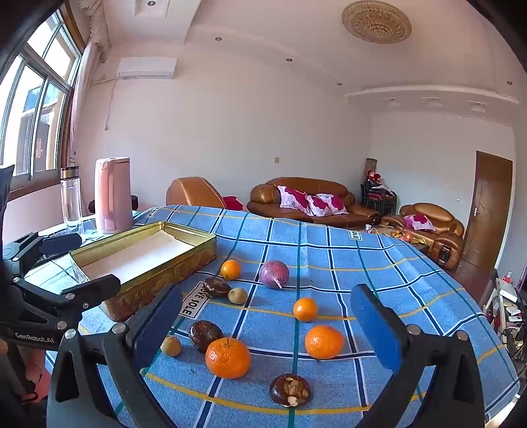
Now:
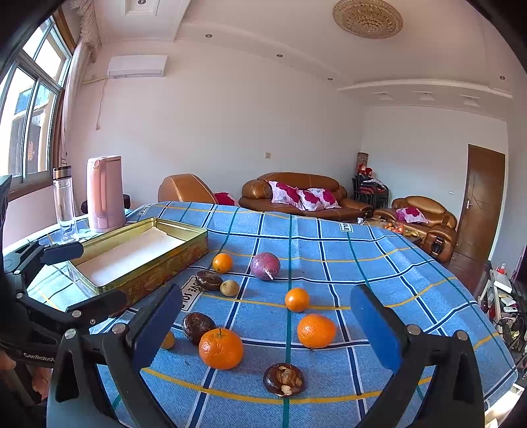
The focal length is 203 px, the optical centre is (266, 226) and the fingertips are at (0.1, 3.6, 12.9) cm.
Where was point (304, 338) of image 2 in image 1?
[311, 349]
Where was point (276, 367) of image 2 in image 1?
[283, 378]
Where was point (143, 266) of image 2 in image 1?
[150, 271]
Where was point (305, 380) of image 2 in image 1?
[311, 391]
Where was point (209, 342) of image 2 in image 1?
[216, 352]
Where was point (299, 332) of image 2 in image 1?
[307, 342]
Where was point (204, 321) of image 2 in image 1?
[211, 329]
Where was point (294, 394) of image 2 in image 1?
[300, 405]
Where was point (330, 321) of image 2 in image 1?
[337, 332]
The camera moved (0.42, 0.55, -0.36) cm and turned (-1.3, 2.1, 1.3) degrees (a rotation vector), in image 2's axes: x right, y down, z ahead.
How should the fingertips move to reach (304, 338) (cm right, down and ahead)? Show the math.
Same point in image 1: (311, 349)
Lens distortion: too large to triangulate
Depth ~ 20.0 cm
Right of the camera ~ 4.3 cm
Down from the camera ~ 12.5 cm
From the fingertips = (right, down, depth) - fingertips = (4.3, 12.5, 20.0) - (0.1, 3.6, 12.9) = (4.2, 8.9, 7.1) cm
Between the fingers? no
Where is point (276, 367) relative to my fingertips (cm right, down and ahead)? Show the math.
Same point in image 1: (283, 378)
Lens distortion: too large to triangulate
Depth ~ 16.2 cm
Right of the camera ~ 1.0 cm
Down from the camera ~ 13.6 cm
From the fingertips = (right, down, depth) - fingertips = (1.0, 13.6, 16.2) - (0.1, 3.6, 12.9) = (0.9, 10.0, 3.3) cm
Between the fingers? no
